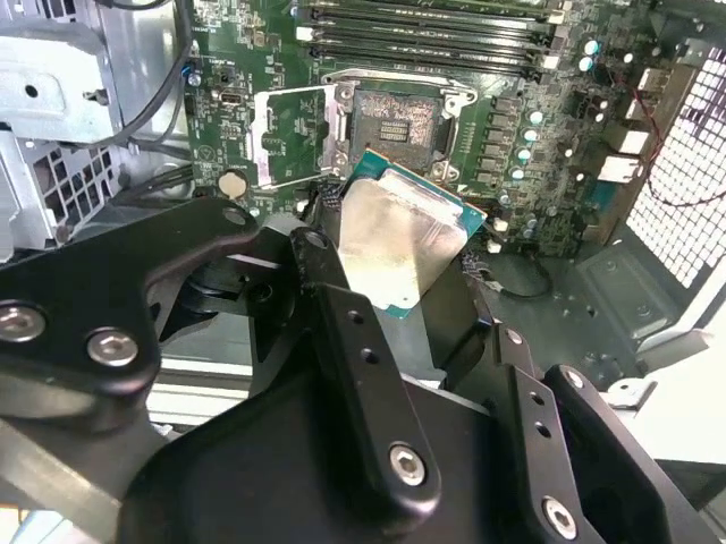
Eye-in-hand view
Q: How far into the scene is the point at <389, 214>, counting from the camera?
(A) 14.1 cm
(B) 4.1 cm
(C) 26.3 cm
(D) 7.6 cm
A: A
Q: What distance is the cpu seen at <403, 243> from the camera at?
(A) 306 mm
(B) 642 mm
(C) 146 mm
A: C
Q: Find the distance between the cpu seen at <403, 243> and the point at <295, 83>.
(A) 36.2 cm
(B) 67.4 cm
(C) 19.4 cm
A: C
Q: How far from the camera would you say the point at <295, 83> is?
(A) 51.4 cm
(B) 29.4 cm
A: B
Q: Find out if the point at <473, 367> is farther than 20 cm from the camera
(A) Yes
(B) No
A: B
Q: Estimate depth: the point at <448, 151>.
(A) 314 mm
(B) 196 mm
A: A
